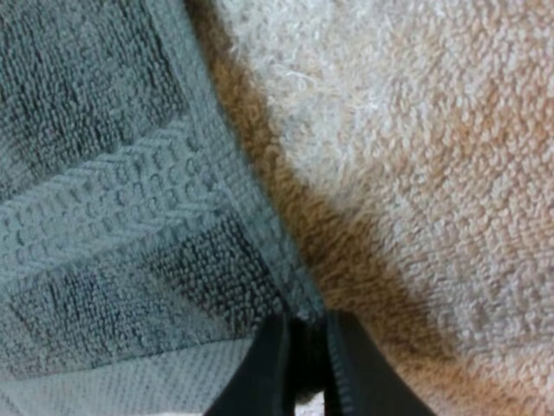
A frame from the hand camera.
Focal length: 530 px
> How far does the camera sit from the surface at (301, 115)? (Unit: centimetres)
around 11 centimetres
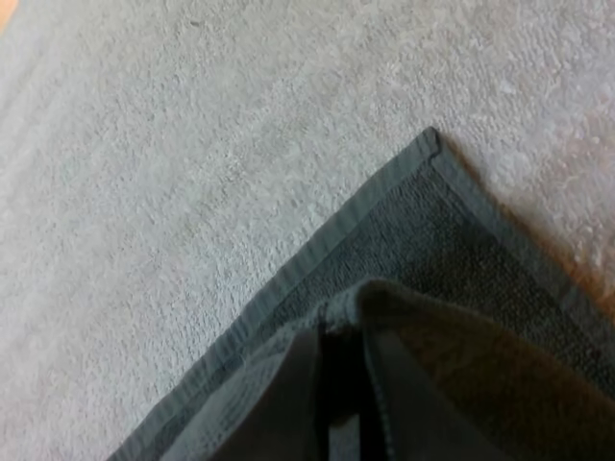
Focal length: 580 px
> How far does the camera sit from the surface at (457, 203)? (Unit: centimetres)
around 21 centimetres
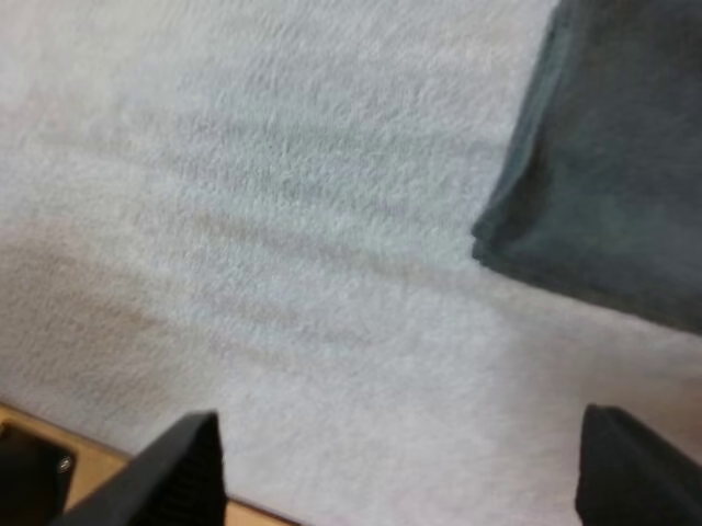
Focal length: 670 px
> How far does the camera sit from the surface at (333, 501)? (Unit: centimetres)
around 34 centimetres
